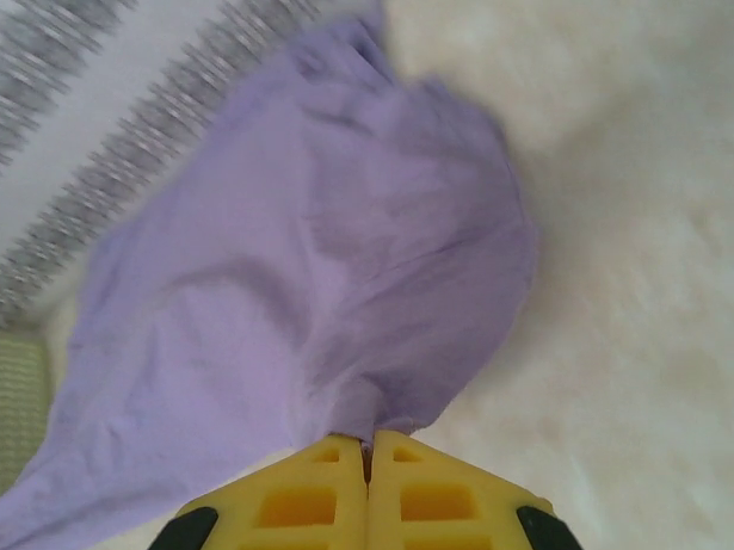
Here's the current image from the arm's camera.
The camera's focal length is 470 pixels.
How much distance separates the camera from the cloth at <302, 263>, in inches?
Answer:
Around 15.6 inches
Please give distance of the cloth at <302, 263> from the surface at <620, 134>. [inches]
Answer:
Around 9.9 inches
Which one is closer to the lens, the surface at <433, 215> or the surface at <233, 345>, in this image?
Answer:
The surface at <433, 215>
